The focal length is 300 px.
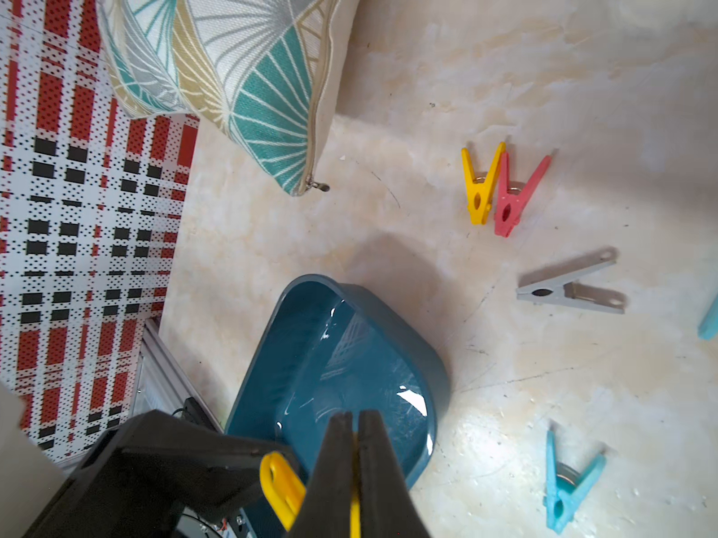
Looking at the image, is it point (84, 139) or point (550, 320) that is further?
point (84, 139)

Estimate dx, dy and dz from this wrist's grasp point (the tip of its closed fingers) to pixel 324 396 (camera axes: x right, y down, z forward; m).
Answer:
(-0.038, 0.073, 0.219)

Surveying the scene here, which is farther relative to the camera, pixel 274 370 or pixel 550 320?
pixel 274 370

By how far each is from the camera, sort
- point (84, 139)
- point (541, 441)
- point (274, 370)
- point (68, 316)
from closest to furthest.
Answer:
point (541, 441)
point (274, 370)
point (84, 139)
point (68, 316)

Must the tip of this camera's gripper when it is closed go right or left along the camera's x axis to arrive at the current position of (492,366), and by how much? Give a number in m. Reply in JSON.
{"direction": "right", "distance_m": 0.096}

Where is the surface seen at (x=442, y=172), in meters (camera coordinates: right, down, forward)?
(0.068, -0.074, 0.249)

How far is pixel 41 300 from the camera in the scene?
45.4cm

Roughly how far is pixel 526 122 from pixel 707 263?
127 mm

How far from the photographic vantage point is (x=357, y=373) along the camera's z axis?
291 millimetres

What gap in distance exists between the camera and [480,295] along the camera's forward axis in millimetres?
232

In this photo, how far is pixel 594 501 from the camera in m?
0.19

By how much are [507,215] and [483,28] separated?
5.45 inches

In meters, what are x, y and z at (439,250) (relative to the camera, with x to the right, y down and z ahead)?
(0.066, -0.015, 0.251)

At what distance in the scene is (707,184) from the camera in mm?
167

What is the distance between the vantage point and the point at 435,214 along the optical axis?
0.828 ft

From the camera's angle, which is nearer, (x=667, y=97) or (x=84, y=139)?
(x=667, y=97)

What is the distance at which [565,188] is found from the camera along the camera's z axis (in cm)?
20.3

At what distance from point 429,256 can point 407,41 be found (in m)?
0.18

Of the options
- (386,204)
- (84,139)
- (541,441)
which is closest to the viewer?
(541,441)

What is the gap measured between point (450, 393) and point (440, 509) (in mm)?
90

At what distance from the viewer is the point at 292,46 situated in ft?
0.62

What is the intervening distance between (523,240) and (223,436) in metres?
0.21

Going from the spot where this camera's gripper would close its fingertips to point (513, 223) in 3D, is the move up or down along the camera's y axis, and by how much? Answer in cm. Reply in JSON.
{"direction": "up", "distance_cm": 7.9}

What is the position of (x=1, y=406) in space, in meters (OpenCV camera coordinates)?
(-0.117, 0.042, 0.096)

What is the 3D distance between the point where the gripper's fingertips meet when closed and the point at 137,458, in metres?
0.11

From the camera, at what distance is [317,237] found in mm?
327

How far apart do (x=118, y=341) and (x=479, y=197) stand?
67.4 cm
